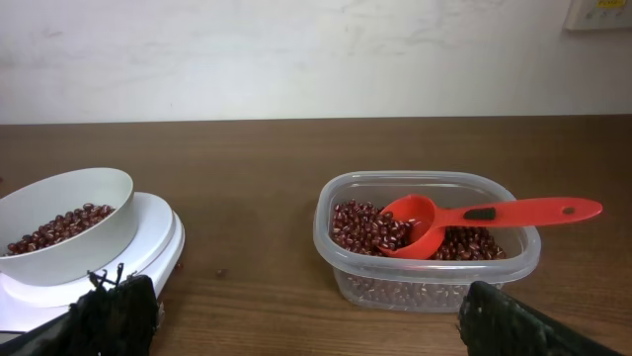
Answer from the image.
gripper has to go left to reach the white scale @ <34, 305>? Yes.
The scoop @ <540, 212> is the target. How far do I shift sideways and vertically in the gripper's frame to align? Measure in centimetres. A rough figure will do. Right 14cm, down 3cm.
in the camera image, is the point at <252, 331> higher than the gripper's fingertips No.
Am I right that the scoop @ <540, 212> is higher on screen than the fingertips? Yes.
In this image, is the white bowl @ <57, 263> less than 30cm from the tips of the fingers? Yes.
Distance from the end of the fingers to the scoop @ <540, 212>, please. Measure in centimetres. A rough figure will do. Approx. 17cm.
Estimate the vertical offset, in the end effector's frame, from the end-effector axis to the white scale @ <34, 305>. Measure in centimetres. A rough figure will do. Down 13cm.
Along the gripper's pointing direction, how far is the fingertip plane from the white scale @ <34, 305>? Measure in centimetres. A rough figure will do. Approx. 11cm.
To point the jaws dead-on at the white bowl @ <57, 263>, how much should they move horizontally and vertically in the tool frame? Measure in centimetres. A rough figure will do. Left 19cm, down 9cm.
